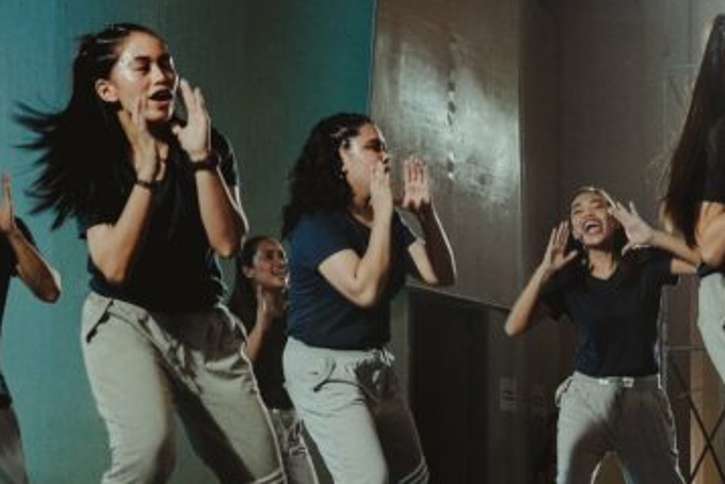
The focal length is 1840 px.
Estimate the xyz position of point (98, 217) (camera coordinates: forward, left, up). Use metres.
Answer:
(4.91, 0.70, 0.06)

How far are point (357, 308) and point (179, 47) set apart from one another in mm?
4839

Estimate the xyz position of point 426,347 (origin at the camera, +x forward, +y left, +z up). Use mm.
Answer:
(12369, -429, -708)

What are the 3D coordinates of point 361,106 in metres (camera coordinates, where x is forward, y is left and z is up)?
(10.61, 0.01, 0.78)

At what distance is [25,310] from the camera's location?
32.5 ft

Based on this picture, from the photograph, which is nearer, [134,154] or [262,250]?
[134,154]

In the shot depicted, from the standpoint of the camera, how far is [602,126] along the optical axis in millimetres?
17281

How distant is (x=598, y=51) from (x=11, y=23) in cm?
835

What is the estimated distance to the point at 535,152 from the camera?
54.0 ft

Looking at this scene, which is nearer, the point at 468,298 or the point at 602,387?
the point at 602,387

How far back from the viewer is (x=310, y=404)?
5.59 metres

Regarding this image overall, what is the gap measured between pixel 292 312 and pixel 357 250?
28 cm

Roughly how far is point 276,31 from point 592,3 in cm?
745

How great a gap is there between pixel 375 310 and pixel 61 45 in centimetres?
483

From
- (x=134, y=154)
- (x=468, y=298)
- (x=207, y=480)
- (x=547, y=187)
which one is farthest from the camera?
(x=547, y=187)

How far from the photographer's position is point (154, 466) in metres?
4.75

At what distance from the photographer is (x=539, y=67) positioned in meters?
16.8

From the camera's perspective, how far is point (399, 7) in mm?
10988

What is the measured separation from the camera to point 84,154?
16.4 ft

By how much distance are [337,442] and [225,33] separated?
523 cm

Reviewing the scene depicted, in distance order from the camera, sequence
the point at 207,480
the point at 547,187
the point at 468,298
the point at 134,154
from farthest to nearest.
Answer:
the point at 547,187 > the point at 468,298 > the point at 207,480 > the point at 134,154

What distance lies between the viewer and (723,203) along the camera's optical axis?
16.5 feet

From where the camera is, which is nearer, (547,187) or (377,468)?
(377,468)
